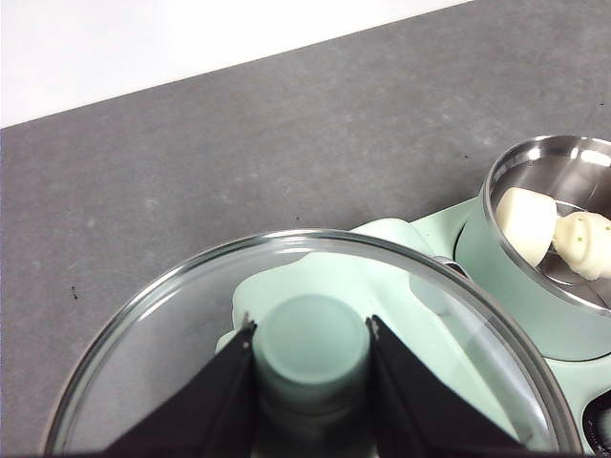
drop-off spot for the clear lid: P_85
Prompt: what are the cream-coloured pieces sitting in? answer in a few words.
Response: the round green pot with a shiny metal inside

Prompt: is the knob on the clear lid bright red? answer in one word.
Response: no

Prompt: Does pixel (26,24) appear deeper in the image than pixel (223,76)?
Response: no

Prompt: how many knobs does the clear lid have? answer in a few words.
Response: just one

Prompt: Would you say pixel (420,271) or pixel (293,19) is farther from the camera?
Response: pixel (293,19)

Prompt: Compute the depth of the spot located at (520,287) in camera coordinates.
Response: 29.5 centimeters

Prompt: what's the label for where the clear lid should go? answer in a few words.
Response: P_85

